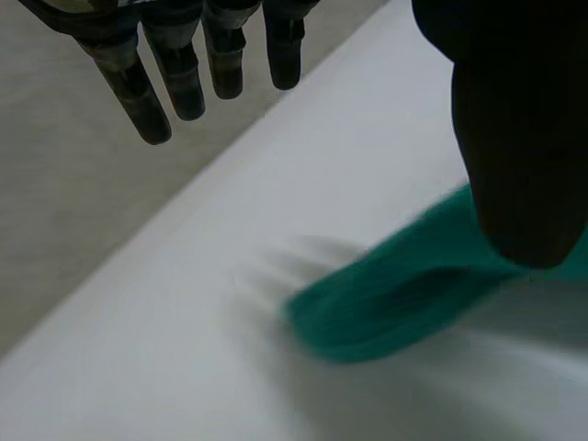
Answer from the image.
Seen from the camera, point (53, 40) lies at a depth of 54 centimeters.
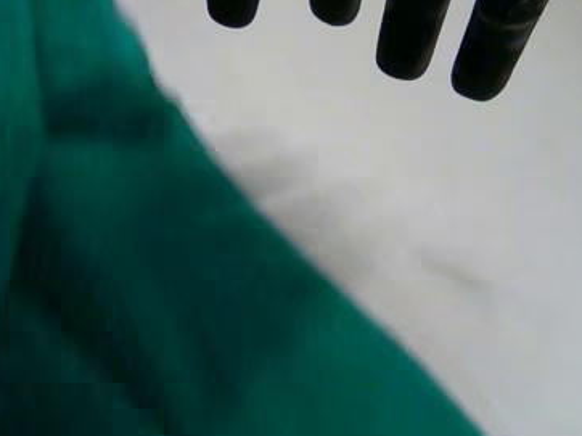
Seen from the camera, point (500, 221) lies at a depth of 34 centimeters.
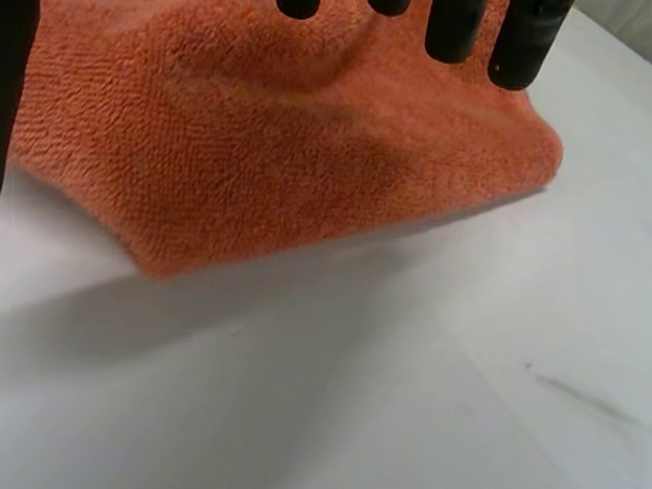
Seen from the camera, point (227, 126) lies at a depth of 19 centimeters.
